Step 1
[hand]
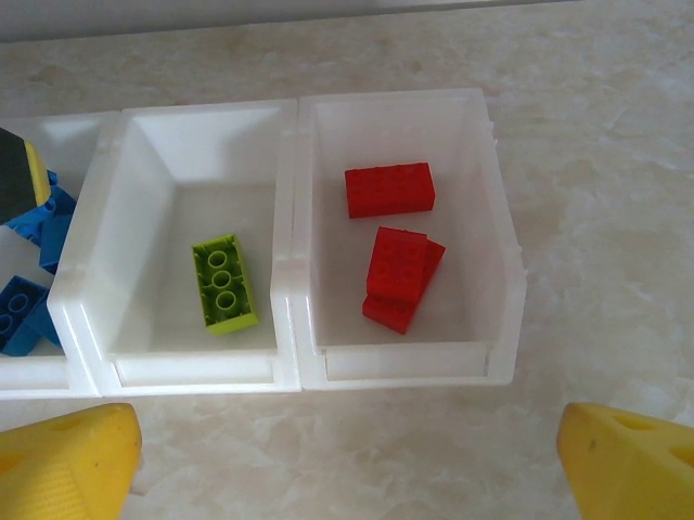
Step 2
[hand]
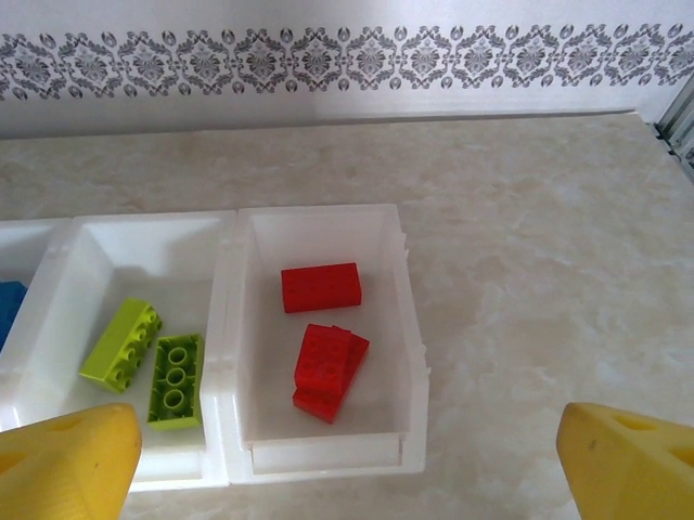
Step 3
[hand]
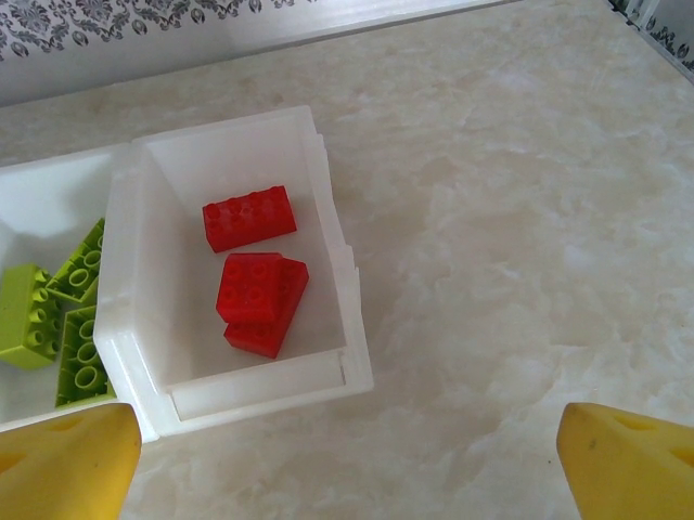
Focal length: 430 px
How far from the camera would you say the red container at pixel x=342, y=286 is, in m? About 0.215 m
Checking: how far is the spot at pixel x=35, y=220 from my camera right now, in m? About 0.304 m
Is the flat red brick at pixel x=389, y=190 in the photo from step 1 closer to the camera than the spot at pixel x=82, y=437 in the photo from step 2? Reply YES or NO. NO
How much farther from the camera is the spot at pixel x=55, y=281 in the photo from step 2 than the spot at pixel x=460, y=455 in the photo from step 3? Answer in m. 0.043 m
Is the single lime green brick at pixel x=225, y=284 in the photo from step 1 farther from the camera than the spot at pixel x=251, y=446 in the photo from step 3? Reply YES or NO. YES
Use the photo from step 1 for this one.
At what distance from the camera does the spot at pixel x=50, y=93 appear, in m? About 0.416 m
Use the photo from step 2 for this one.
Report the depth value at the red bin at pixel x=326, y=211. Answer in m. About 0.321 m
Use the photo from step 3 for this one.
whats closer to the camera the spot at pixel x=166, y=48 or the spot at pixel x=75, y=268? The spot at pixel x=75, y=268
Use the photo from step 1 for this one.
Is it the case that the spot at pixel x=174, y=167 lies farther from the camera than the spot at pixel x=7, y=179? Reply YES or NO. YES
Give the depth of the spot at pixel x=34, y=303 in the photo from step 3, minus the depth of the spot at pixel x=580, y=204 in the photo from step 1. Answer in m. -0.050 m
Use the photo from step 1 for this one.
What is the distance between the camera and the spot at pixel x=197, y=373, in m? About 0.245 m
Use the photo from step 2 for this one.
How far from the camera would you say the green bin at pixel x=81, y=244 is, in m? About 0.305 m
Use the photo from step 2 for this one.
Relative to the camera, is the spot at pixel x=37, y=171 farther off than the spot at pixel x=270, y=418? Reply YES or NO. YES
